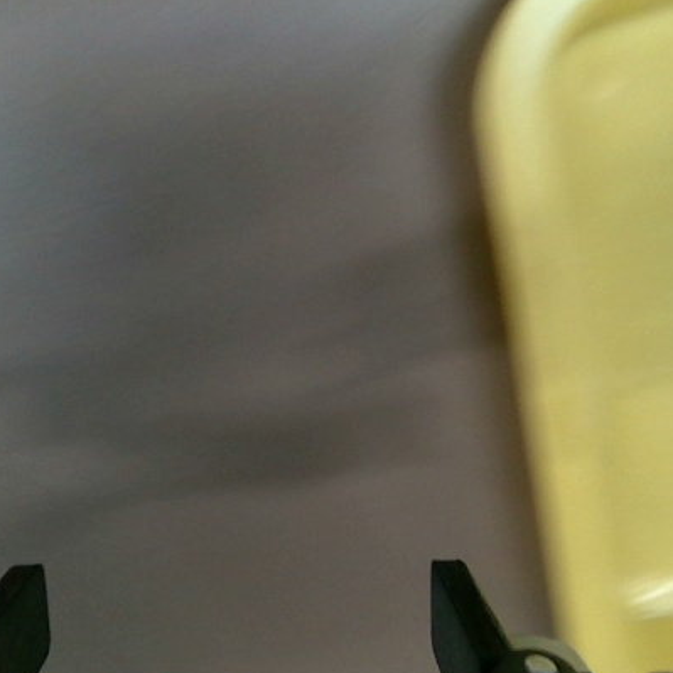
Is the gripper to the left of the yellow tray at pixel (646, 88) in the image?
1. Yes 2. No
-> 1
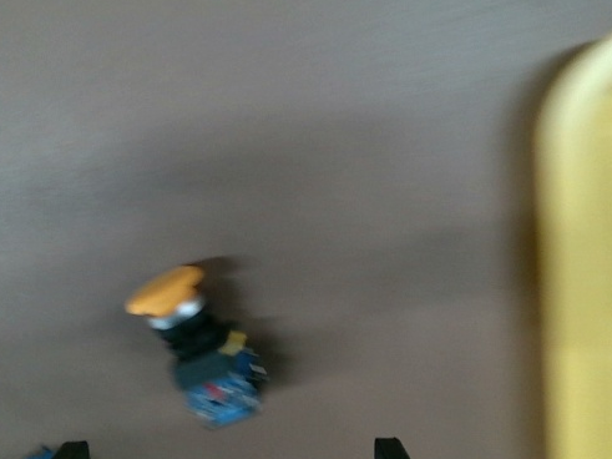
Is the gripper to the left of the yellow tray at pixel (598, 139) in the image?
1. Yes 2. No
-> 1
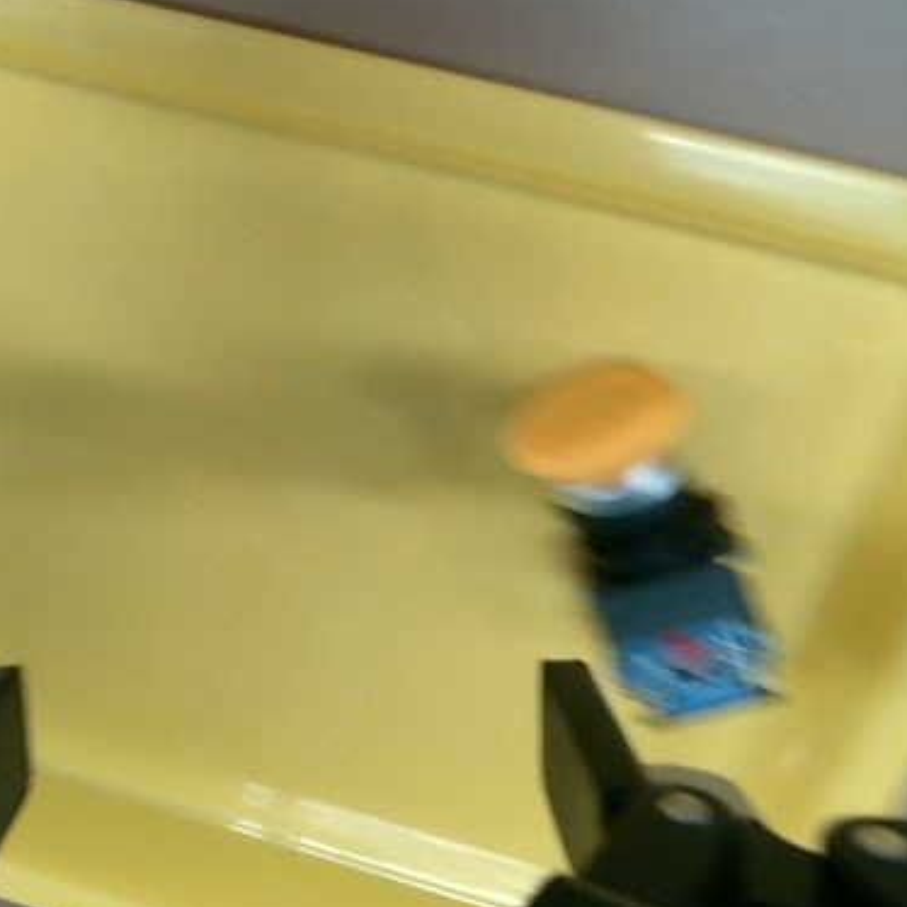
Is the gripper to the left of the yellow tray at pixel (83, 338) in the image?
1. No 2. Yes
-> 1
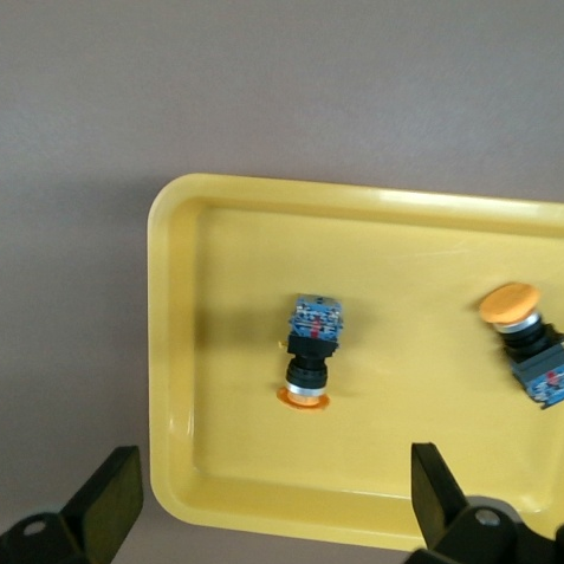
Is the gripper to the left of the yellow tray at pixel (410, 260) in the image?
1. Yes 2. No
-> 1
